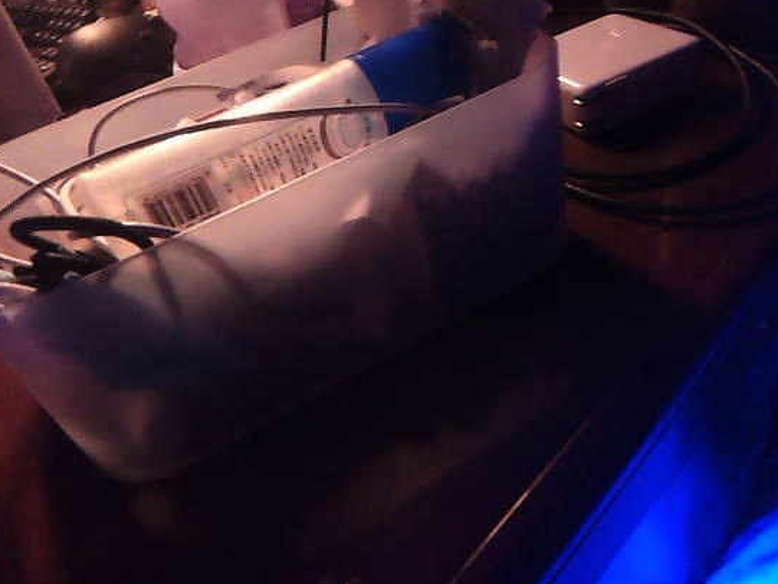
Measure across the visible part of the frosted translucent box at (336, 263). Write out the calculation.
Physical size ~ 20.5 cm
Edges: (44, 408), (559, 154)
Size in the image = sqrt((559 - 44)**2 + (408 - 154)**2) = 574 px
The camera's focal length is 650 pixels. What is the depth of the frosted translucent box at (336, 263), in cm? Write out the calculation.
Distance from the camera = focal length * physical size / size in the image = 650 * 20.5 / 574 = 23.2 cm
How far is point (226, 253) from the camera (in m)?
0.20
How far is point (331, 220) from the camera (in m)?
0.21
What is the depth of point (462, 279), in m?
0.26
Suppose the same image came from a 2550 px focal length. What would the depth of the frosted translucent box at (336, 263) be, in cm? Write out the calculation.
Distance from the camera = focal length * physical size / size in the image = 2550 * 20.5 / 574 = 91.1 cm
